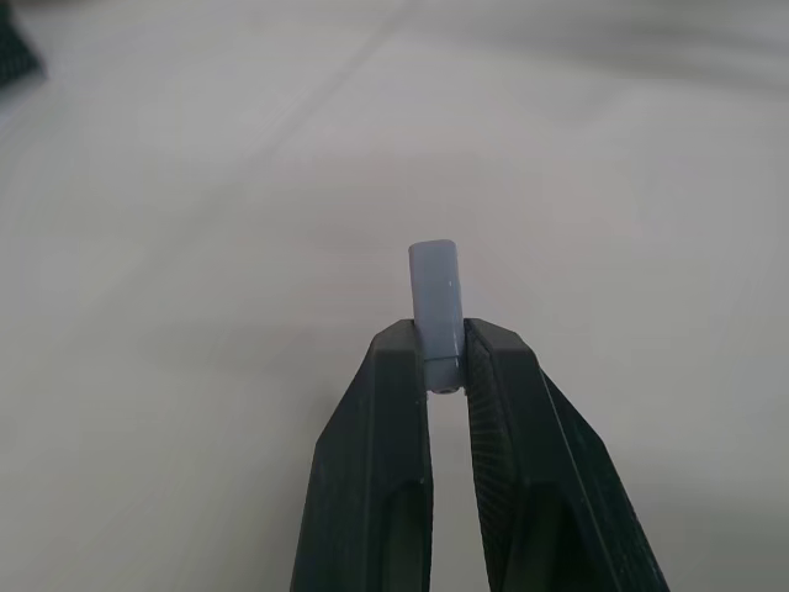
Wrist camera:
Prompt: What is the longest dimension of the small light-grey cylindrical cap?
Response: 3.0 centimeters

Prompt: Camera distance of the small light-grey cylindrical cap?
Response: 9.4 centimeters

